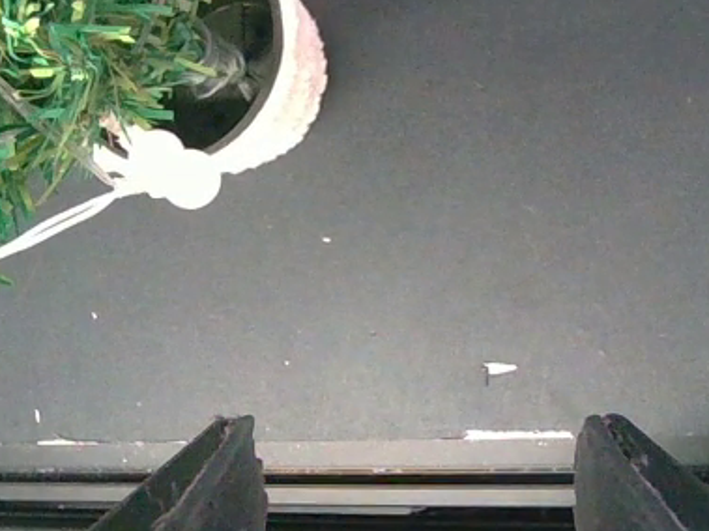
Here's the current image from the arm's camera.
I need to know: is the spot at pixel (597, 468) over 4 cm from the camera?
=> Yep.
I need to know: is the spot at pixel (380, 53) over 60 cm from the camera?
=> Nope.
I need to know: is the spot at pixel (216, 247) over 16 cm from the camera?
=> Yep.
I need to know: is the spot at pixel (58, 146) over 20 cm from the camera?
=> Nope.
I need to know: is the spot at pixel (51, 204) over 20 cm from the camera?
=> Yep.
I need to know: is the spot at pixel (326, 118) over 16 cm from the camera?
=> Yep.
